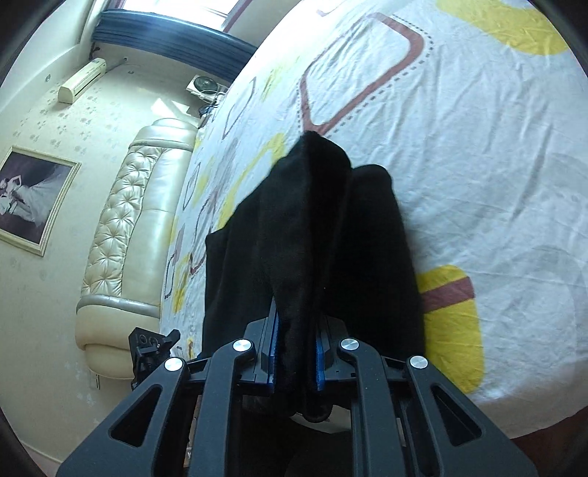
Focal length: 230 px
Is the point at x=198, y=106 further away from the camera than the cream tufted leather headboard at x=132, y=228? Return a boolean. true
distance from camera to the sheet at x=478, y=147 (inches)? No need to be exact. 4 inches
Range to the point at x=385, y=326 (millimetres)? 120 millimetres
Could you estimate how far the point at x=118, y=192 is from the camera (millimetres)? 1170 millimetres
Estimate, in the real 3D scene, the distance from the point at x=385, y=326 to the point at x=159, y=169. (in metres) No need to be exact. 1.73 metres
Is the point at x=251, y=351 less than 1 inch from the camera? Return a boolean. false
